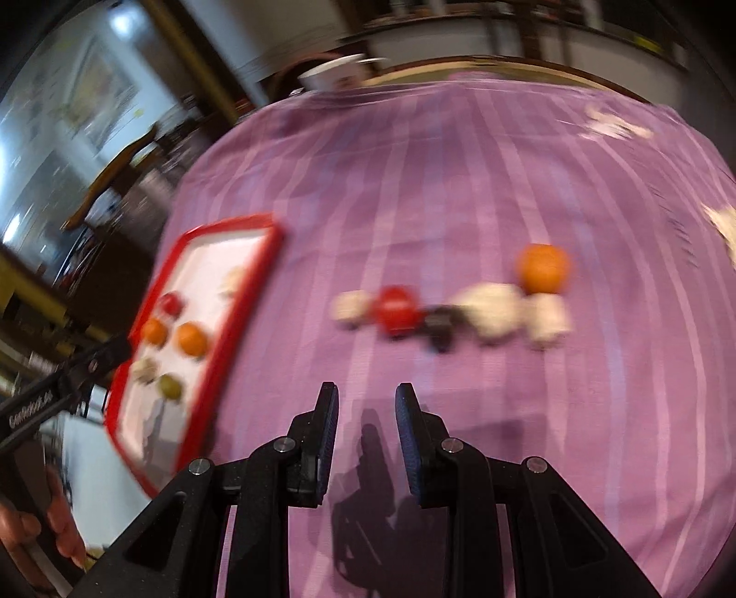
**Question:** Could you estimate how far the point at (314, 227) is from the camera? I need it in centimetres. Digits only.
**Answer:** 26.3

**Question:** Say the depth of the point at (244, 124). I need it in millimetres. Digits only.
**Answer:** 366

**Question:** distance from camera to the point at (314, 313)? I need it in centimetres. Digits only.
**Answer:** 21.7

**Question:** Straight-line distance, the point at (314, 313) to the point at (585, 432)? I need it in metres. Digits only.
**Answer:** 0.204

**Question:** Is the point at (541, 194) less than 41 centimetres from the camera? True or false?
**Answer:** True.

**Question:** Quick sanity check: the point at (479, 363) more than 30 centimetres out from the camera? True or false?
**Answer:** False.

